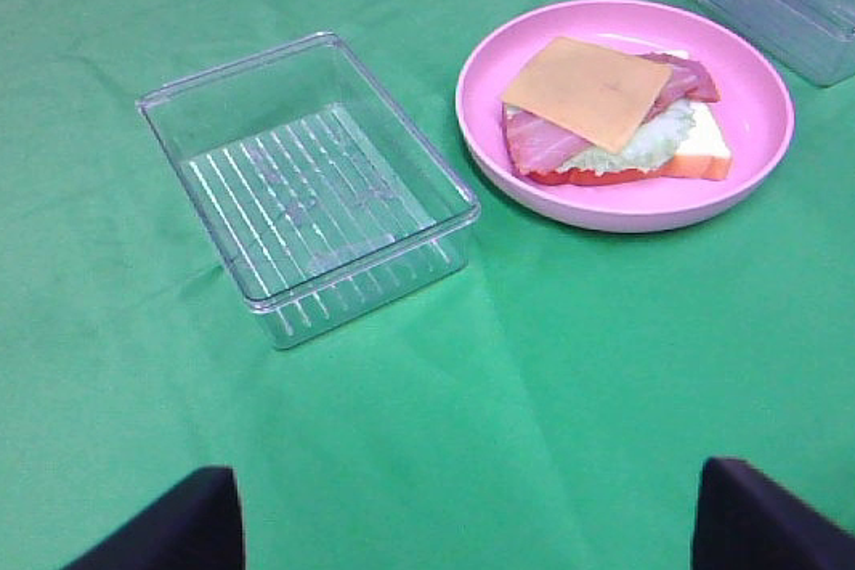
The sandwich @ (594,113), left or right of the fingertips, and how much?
Something like 8.5 centimetres right.
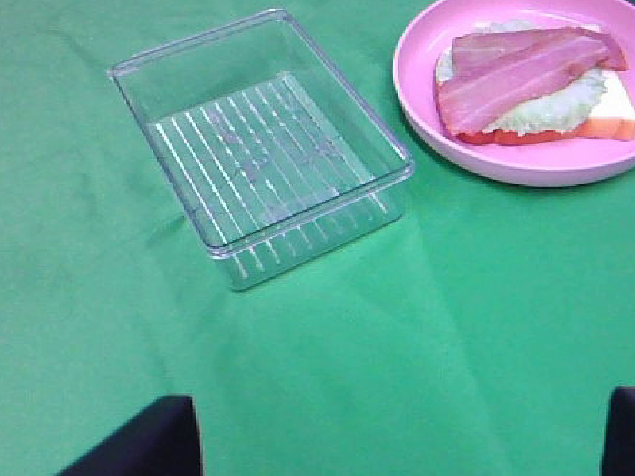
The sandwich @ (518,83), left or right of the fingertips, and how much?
Something like 8.8 centimetres right.
